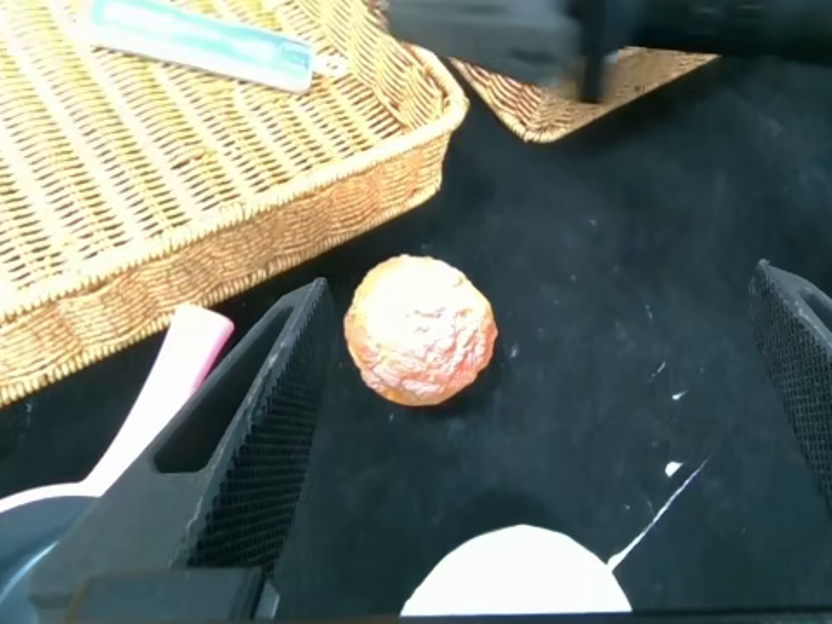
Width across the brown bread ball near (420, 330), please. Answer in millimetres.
approximately 72 millimetres
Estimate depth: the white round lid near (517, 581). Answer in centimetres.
approximately 23.0 centimetres
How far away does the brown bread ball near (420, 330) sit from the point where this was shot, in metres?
approximately 0.254 metres
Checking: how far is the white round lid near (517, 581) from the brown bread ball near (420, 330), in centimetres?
approximately 11.4 centimetres
